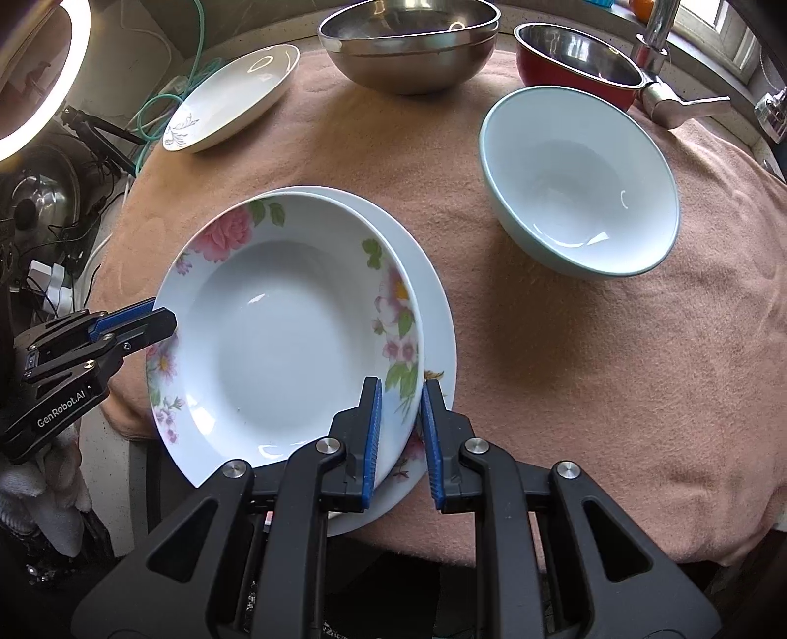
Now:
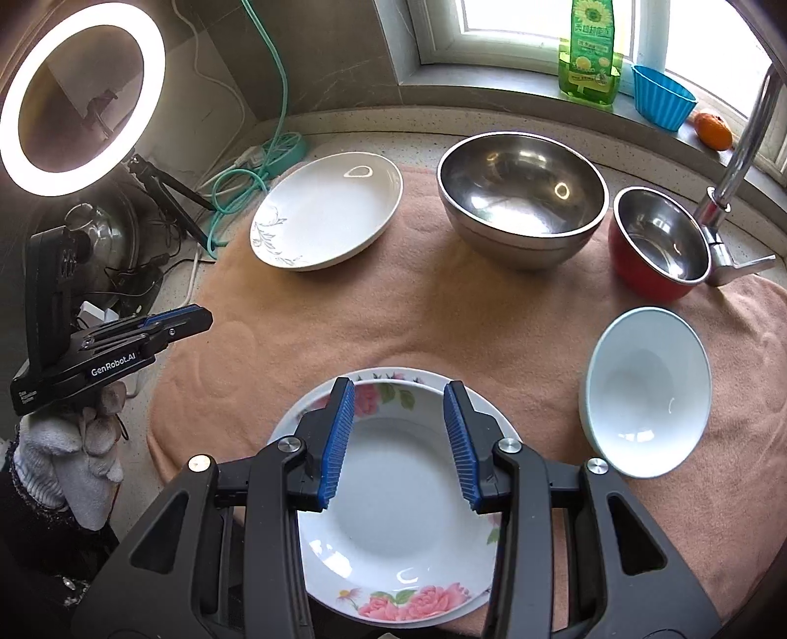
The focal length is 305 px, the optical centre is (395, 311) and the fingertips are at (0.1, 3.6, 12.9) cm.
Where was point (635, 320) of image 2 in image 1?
[549, 98]
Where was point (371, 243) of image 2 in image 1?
[266, 108]
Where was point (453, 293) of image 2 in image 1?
[343, 129]
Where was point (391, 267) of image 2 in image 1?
[286, 123]
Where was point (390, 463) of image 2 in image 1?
[272, 304]
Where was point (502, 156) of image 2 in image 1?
[389, 9]
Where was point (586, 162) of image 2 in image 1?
[478, 1]
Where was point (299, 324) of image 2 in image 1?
[201, 197]
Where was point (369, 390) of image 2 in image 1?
[240, 213]
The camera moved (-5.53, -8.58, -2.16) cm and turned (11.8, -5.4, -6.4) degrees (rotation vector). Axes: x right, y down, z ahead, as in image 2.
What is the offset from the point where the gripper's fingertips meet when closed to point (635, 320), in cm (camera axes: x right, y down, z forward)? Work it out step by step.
In image 1: (549, 98)
Lens distortion: too large to triangulate
Estimated depth: about 15.4 cm
Right of the camera: about 15.7 cm
Down from the camera: about 0.6 cm
Offset = (right, down, depth) - fingertips = (15.7, 0.6, 15.4) - (0.1, 3.6, 12.9) = (15.6, -3.0, 2.5) cm
Between the fingers? no
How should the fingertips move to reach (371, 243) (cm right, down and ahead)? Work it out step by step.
In image 1: (266, 108)
Lens distortion: too large to triangulate
Estimated depth: about 27.4 cm
Right of the camera: about -2.3 cm
Down from the camera: about -6.3 cm
Offset = (right, down, depth) - fingertips = (-2.3, -6.3, 27.4) - (0.1, 3.6, 12.9) = (-2.4, -9.9, 14.5) cm
Between the fingers? no
